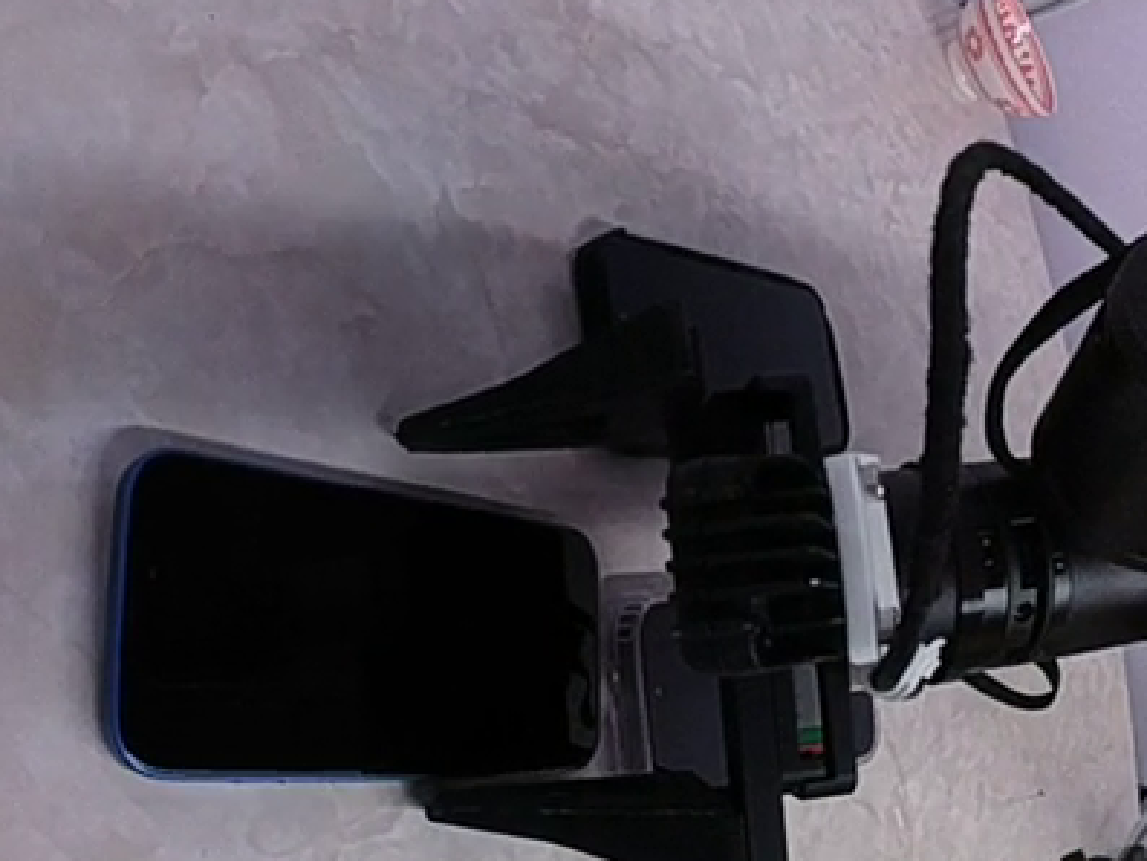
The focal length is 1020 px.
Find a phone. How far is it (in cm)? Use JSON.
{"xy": [316, 619], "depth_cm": 22.8}
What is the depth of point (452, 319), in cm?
29.2
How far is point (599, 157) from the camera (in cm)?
36.1
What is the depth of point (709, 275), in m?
0.38
